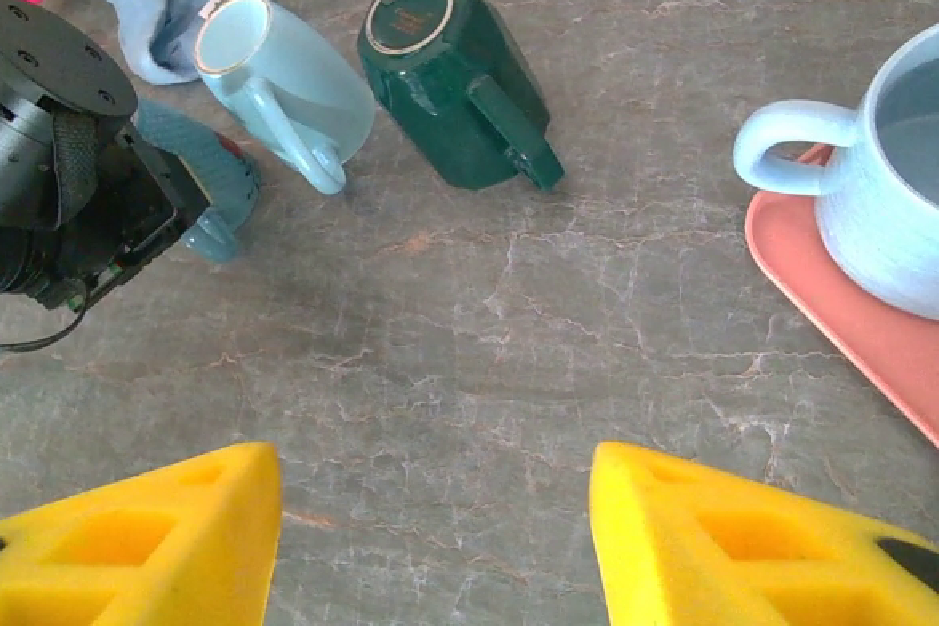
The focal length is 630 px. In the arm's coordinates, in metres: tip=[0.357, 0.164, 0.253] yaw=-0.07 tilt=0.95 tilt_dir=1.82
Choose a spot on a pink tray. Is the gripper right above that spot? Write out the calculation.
Pink tray: pixel (859, 340)
Spot straight below the gripper: (636, 506)
Offset right in the image ≈ 0.105 m
Offset up in the image ≈ 0.065 m
Image right, in the arm's axes = (cos(yaw), sin(yaw)) = (cos(-0.07), sin(-0.07)) = (0.998, -0.070)
Image up, in the arm's axes = (-sin(yaw), cos(yaw)) = (0.070, 0.998)
Move = offset right × image right + offset up × image up = 0.105 × (0.998, -0.070) + 0.065 × (0.070, 0.998) = (0.109, 0.058) m
New position = tip + move = (0.357, 0.164) + (0.109, 0.058) = (0.466, 0.222) m
Distance to move = √(0.109² + 0.058²) = 0.123 m
Lined up (within 0.02 m)? 0.123 ≥ 0.02, so no
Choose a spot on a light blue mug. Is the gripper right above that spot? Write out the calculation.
Light blue mug: pixel (285, 90)
Spot straight below the gripper: (636, 506)
Offset right in the image ≈ -0.160 m
Offset up in the image ≈ 0.224 m
Image right, in the arm's axes = (cos(yaw), sin(yaw)) = (cos(-0.07), sin(-0.07)) = (0.998, -0.070)
Image up, in the arm's axes = (-sin(yaw), cos(yaw)) = (0.070, 0.998)
Move = offset right × image right + offset up × image up = -0.160 × (0.998, -0.070) + 0.224 × (0.070, 0.998) = (-0.144, 0.235) m
New position = tip + move = (0.357, 0.164) + (-0.144, 0.235) = (0.213, 0.399) m
Distance to move = √((-0.144)² + 0.235²) = 0.276 m
Lined up (within 0.02 m)? 0.276 ≥ 0.02, so no
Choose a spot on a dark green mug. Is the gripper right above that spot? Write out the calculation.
Dark green mug: pixel (451, 82)
Spot straight below the gripper: (636, 506)
Offset right in the image ≈ -0.050 m
Offset up in the image ≈ 0.186 m
Image right, in the arm's axes = (cos(yaw), sin(yaw)) = (cos(-0.07), sin(-0.07)) = (0.998, -0.070)
Image up, in the arm's axes = (-sin(yaw), cos(yaw)) = (0.070, 0.998)
Move = offset right × image right + offset up × image up = -0.050 × (0.998, -0.070) + 0.186 × (0.070, 0.998) = (-0.037, 0.189) m
New position = tip + move = (0.357, 0.164) + (-0.037, 0.189) = (0.320, 0.353) m
Distance to move = √((-0.037)² + 0.189²) = 0.193 m
Lined up (within 0.02 m)? 0.193 ≥ 0.02, so no
